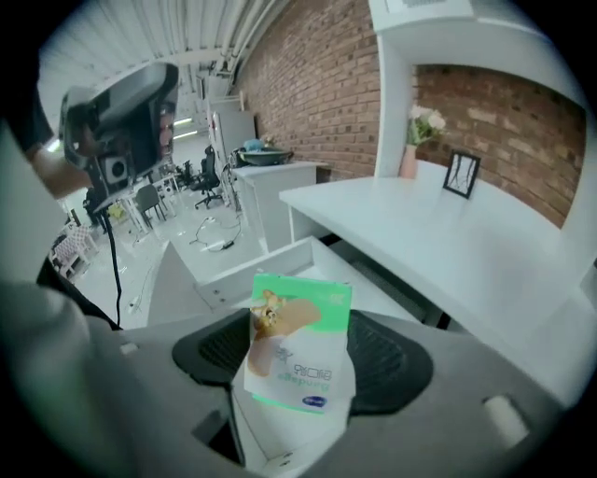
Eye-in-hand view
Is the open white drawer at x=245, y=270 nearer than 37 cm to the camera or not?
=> Yes
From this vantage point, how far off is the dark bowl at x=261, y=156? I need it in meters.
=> 0.892 m
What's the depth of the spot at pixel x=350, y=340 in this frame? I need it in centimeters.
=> 7.7 cm
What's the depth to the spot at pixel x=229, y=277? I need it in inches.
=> 10.0 in
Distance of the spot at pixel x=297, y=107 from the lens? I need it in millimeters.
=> 1060 mm
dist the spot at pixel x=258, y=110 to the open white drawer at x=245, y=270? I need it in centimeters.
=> 250.8 cm
